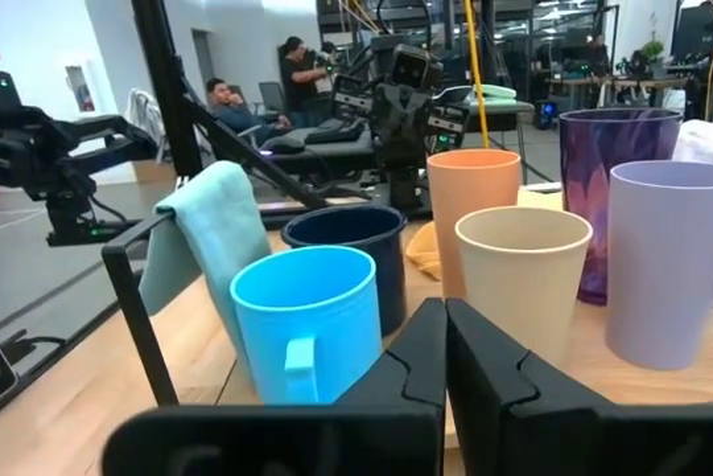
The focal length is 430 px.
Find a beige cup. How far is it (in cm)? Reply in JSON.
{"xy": [510, 282], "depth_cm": 24.3}
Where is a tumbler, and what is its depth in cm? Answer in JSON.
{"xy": [678, 200], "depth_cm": 24.3}
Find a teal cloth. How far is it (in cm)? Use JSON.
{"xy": [214, 239], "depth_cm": 28.5}
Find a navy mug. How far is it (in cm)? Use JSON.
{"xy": [363, 226], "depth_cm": 39.2}
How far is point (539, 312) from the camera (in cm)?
25.0
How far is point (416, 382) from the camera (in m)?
0.065
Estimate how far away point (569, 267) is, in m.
0.242
